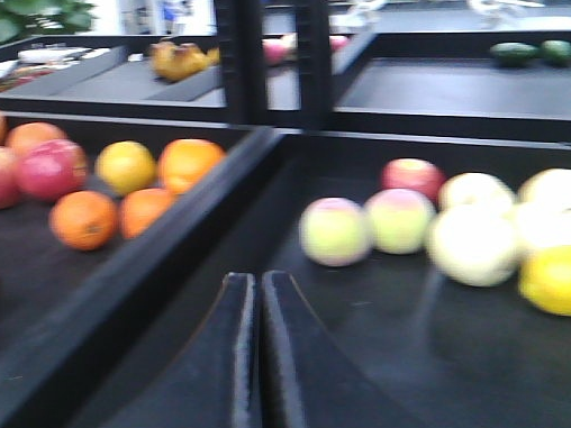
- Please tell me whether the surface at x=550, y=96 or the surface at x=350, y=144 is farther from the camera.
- the surface at x=550, y=96
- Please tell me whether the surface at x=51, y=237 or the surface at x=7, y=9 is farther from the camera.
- the surface at x=7, y=9
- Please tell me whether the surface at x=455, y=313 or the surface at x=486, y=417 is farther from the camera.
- the surface at x=455, y=313
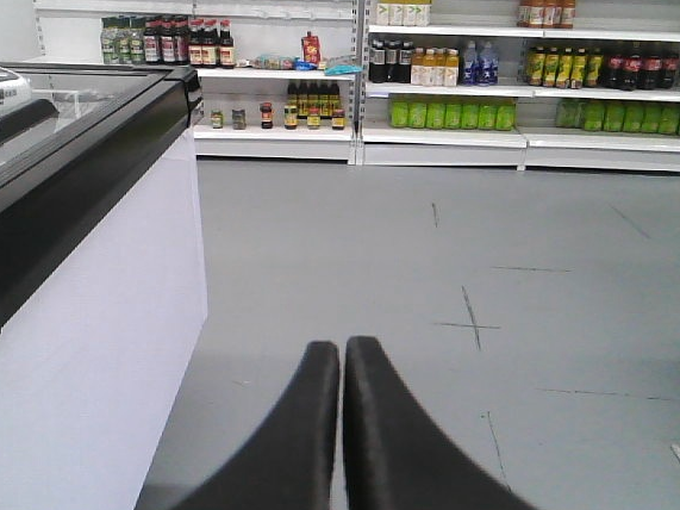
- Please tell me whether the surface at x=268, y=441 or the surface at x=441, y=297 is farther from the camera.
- the surface at x=441, y=297
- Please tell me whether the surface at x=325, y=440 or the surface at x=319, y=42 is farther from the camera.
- the surface at x=319, y=42
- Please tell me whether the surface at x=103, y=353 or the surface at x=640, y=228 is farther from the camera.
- the surface at x=640, y=228
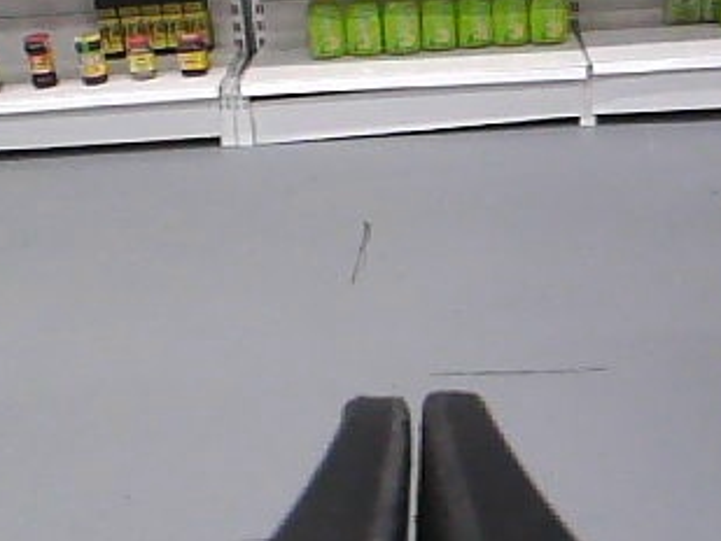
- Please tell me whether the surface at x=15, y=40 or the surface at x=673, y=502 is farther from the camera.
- the surface at x=15, y=40
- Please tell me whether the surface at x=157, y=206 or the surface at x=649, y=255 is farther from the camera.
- the surface at x=157, y=206
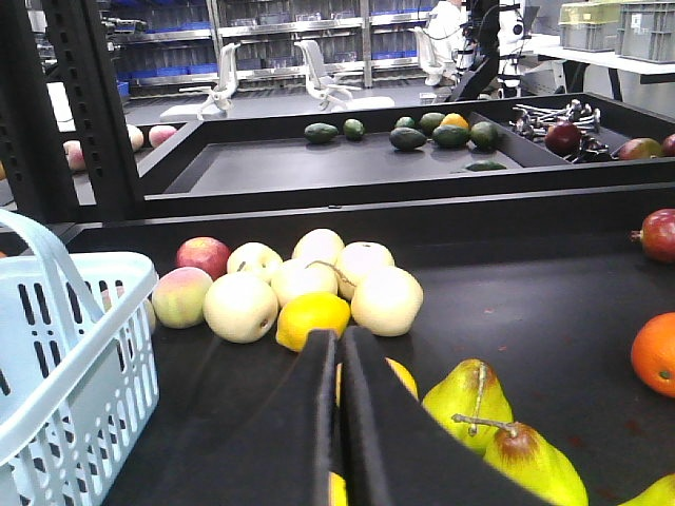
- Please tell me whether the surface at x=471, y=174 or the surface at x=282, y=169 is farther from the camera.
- the surface at x=282, y=169
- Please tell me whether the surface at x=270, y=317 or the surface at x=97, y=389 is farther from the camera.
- the surface at x=270, y=317
